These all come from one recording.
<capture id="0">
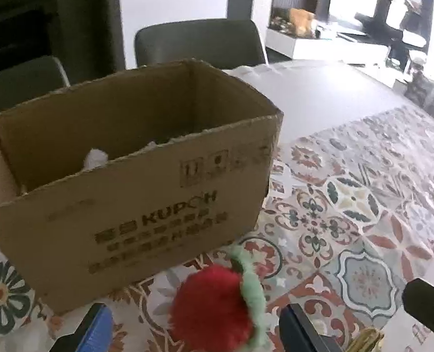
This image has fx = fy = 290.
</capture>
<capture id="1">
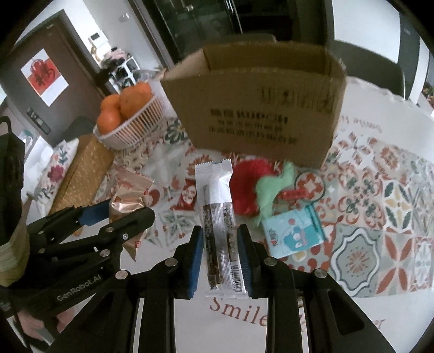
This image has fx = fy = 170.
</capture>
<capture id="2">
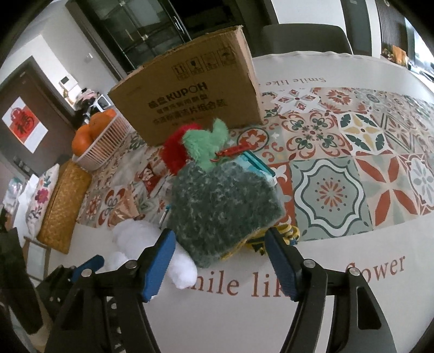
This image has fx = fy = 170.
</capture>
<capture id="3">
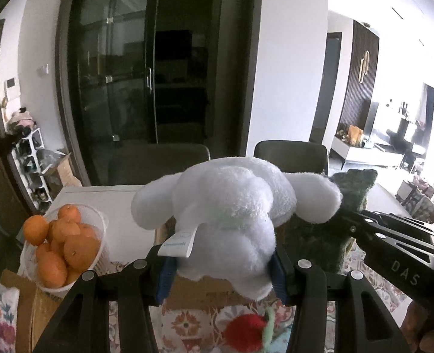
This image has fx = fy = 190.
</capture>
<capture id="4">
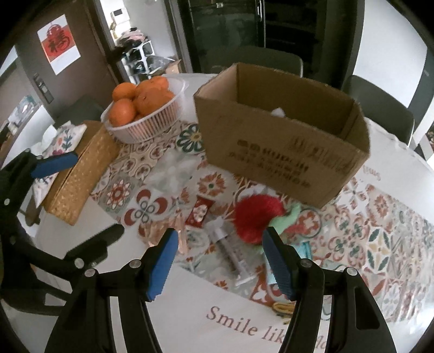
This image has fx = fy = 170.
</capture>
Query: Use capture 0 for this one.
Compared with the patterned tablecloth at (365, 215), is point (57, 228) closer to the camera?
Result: yes
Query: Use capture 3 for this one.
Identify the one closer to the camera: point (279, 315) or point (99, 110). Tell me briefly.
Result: point (279, 315)
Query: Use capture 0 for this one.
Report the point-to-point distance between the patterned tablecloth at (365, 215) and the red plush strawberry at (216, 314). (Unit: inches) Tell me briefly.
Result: approx 10.8 inches
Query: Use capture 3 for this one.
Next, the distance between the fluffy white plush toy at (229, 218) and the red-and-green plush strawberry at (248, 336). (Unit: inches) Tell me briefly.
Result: Around 9.8 inches, point to point.
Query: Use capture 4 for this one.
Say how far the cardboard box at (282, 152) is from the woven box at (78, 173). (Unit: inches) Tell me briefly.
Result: I'd say 16.3 inches.
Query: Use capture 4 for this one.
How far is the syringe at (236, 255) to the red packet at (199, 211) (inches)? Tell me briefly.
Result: Around 3.5 inches, point to point.
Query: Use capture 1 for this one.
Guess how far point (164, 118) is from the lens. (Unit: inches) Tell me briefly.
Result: The camera is 16.1 inches from point (164, 118).
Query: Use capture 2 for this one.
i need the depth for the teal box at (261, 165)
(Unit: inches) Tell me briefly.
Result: About 6.9 inches from the camera.
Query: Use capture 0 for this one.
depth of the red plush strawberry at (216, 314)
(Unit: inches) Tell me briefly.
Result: Roughly 7.7 inches.
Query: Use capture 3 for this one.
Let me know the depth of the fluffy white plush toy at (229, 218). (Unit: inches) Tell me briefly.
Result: Roughly 3.5 inches from the viewpoint.
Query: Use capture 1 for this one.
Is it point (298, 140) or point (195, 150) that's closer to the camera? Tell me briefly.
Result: That's point (298, 140).
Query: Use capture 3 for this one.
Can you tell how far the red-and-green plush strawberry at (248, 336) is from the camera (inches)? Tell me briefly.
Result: I'd estimate 7.8 inches.
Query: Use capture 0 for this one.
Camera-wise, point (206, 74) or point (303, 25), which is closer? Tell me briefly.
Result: Point (206, 74), it seems.
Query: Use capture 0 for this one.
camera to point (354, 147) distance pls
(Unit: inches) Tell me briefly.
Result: About 19.3 inches from the camera.
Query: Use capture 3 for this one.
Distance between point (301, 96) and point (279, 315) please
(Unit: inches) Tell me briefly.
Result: Around 58.7 inches, point to point.
